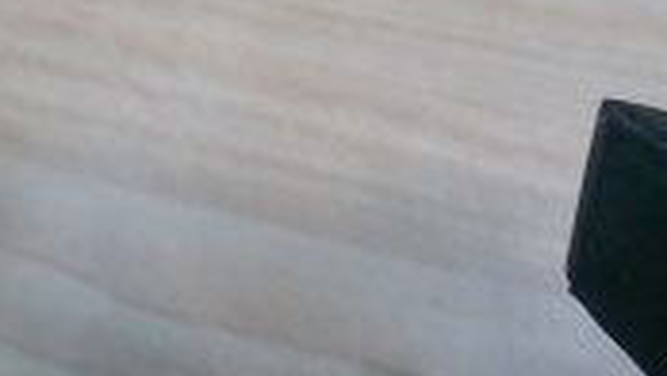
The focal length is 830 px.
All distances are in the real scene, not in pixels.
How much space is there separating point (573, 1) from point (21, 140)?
111 mm

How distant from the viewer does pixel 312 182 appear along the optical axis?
14.2cm

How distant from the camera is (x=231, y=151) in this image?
0.142 metres

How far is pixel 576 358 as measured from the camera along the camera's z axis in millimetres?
136

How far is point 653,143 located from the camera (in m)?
0.089

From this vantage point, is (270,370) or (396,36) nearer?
(270,370)

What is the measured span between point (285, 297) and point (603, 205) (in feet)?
0.170

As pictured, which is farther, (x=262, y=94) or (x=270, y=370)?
(x=262, y=94)

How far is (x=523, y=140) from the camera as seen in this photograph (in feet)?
0.507

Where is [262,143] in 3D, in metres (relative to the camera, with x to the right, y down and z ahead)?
(-0.012, -0.008, 0.144)

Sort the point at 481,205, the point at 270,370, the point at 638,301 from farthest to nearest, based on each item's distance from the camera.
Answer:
1. the point at 481,205
2. the point at 270,370
3. the point at 638,301

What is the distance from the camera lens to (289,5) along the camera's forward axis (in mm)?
162

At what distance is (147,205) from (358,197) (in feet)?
0.114

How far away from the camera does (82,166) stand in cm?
13.5

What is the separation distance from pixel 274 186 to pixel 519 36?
0.196 feet

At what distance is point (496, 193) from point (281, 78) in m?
0.041

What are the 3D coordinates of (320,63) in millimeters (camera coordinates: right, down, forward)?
(-3, -23, 155)

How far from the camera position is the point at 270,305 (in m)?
0.130

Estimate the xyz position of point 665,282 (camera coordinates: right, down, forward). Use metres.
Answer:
(0.031, 0.009, 0.090)

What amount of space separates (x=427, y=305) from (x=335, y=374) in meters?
0.019

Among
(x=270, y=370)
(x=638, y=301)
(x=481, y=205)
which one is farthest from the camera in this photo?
(x=481, y=205)

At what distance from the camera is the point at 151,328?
0.407ft
